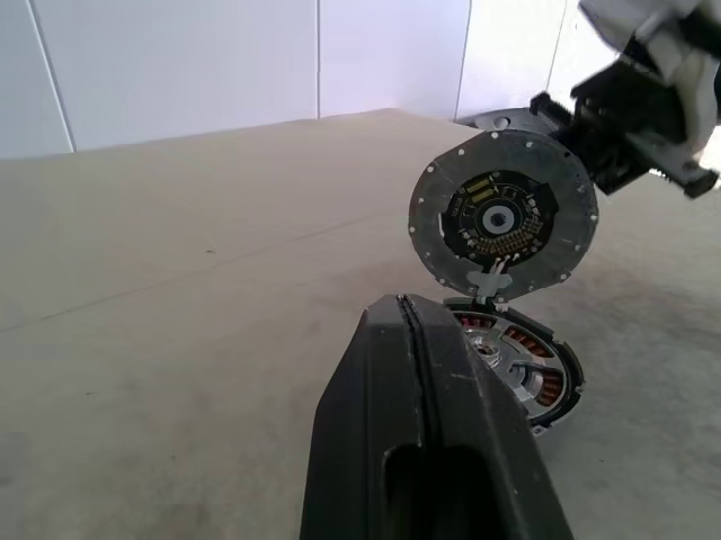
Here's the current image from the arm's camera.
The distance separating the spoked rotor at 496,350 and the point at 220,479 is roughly thirteen centimetres.
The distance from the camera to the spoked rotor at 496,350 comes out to nineteen centimetres.
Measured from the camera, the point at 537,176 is seventeen centimetres away.
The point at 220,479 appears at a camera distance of seventeen centimetres.
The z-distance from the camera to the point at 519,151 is seventeen centimetres.
